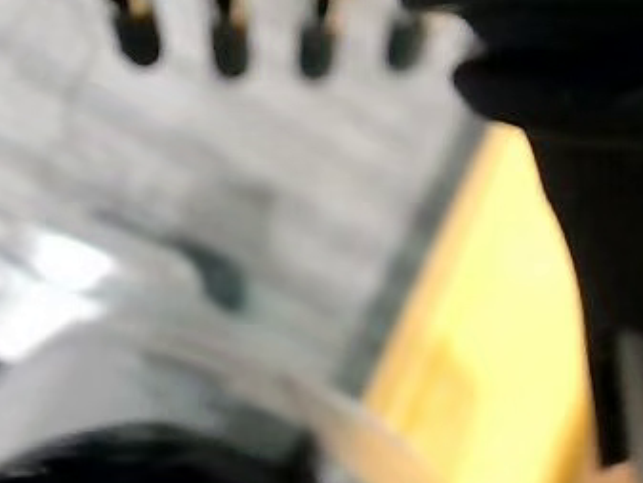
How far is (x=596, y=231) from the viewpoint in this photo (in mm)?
97

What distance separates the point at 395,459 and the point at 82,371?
0.301ft

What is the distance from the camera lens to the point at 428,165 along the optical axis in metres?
0.710

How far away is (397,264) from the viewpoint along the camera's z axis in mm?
694

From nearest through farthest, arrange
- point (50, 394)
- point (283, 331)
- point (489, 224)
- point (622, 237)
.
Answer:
point (622, 237) → point (50, 394) → point (489, 224) → point (283, 331)

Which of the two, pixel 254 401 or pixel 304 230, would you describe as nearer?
pixel 254 401

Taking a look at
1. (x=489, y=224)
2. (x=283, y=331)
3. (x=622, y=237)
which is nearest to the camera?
(x=622, y=237)

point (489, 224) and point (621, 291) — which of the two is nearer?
point (621, 291)

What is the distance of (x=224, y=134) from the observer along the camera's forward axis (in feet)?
1.986

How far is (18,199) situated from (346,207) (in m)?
0.349

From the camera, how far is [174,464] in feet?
0.415

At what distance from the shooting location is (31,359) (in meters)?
0.182

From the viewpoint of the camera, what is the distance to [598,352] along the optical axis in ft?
0.398

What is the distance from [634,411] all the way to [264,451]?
77mm

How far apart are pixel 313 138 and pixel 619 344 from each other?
55.5 centimetres

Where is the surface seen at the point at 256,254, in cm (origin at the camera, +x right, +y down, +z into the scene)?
(-7.1, 1.4, 62.3)

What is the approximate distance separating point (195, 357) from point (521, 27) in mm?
130

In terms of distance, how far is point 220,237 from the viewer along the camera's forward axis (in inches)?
23.87

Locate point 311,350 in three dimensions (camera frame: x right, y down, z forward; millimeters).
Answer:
(-12, 118, 652)

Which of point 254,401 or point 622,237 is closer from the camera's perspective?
point 622,237

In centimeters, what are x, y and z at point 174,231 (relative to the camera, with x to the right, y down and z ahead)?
(-15.2, -1.0, 58.6)

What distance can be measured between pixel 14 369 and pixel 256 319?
1.451ft

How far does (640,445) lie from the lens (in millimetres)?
126
